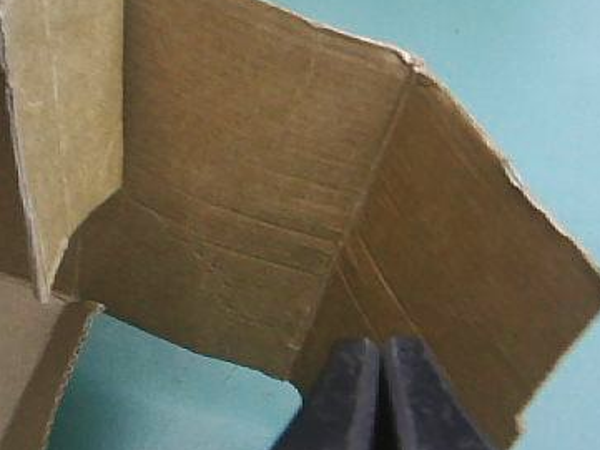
Q: Pixel (560,429) — depth? Answer in centimetres. No need to be exact.
A: around 43 cm
Q: please estimate depth for pixel (496,67)
Answer in centimetres. No need to be exact.
A: around 54 cm
Q: Looking at this photo, would you say pixel (326,430) is nearer to the camera than pixel (260,381)? True or false?
A: true
Q: What depth would a depth sensor at the camera report for pixel (236,371)? Answer in centimetres. No need to be exact.
A: around 43 cm
Q: Where along the depth axis is pixel (577,141), counting from the camera? Answer in centimetres. No need to be exact.
A: around 52 cm
Q: Checking: how far is pixel (236,371) from pixel (560,429)? Answer in centimetres. No need to be exact.
A: around 17 cm
